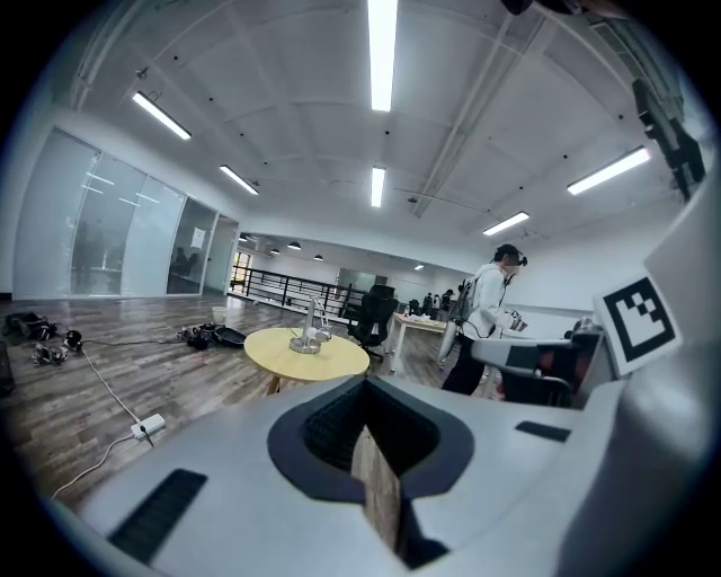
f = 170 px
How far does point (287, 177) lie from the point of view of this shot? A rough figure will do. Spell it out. three hundred ninety-eight centimetres
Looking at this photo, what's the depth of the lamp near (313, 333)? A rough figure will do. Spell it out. seventy-one centimetres
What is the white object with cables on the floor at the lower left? A power strip
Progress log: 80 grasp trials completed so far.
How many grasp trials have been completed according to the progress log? 80 grasp trials
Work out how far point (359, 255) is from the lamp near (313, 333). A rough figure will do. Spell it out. five hundred eight centimetres
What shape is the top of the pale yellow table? Round
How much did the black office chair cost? The photo can't tell us what the chair cost.
